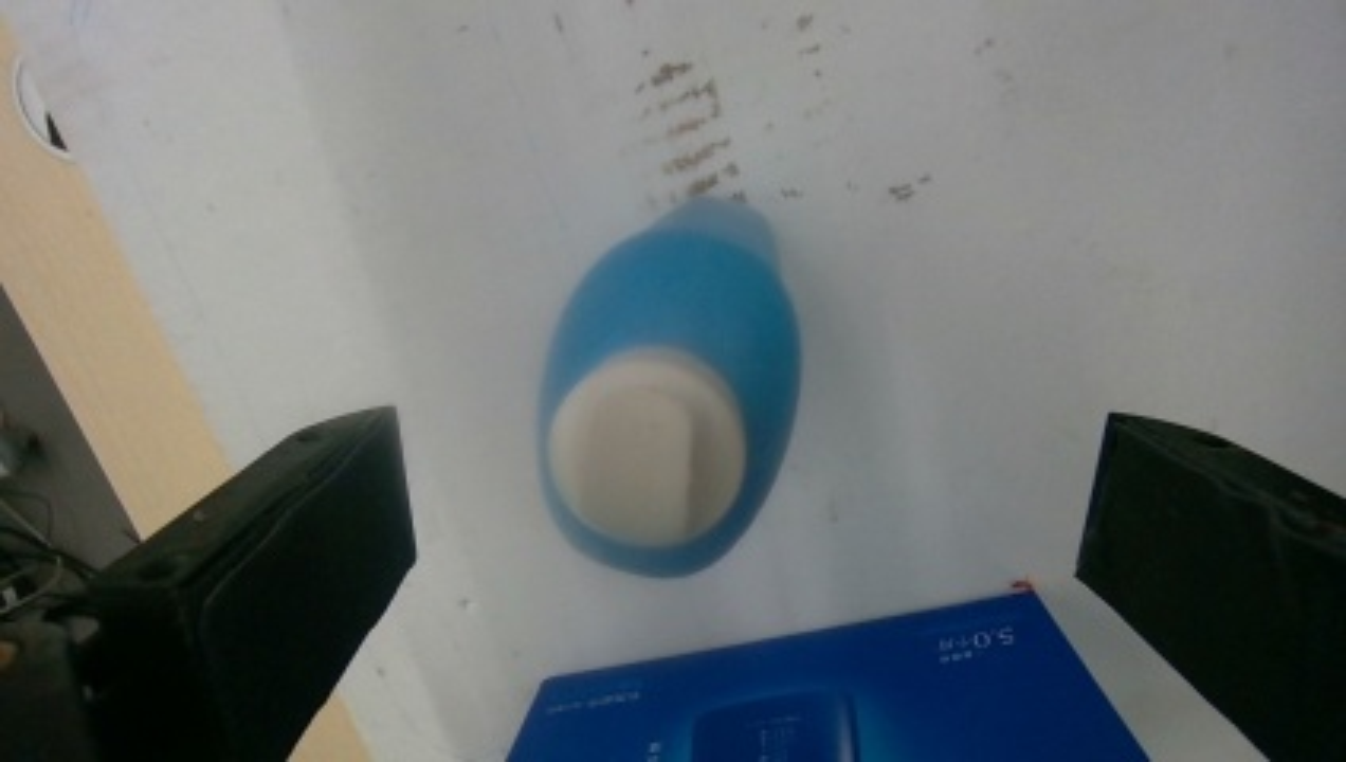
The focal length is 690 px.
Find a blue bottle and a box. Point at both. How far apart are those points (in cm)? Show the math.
Blue bottle: at (671, 382), depth ~ 10.7 cm
Box: at (960, 684), depth ~ 27.3 cm
Offset in the image plane ~ 16.6 cm
Depth offset = 27.3 - 10.7 = 16.6 cm
Total distance = sqrt(offset in the image plane**2 + depth offset**2) = sqrt(16.6**2 + 16.6**2) = 23.5 cm
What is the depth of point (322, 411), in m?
0.33
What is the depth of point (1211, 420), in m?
0.29
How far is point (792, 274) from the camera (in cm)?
28.9
